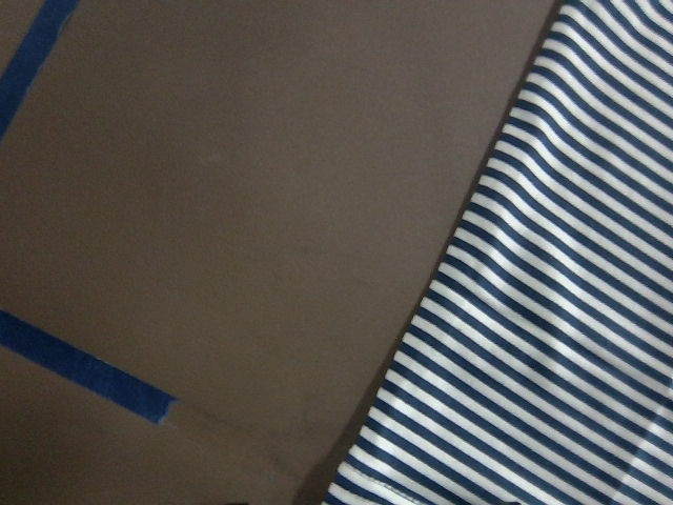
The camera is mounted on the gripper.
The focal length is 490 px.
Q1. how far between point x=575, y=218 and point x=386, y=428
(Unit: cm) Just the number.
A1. 10.6

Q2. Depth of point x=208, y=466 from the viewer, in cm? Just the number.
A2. 17.1

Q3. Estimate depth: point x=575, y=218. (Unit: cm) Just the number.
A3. 18.6

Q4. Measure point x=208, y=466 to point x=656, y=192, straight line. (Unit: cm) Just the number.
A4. 19.6

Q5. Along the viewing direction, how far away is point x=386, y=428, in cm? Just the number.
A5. 17.5

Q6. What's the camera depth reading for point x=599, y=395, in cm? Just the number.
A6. 18.1

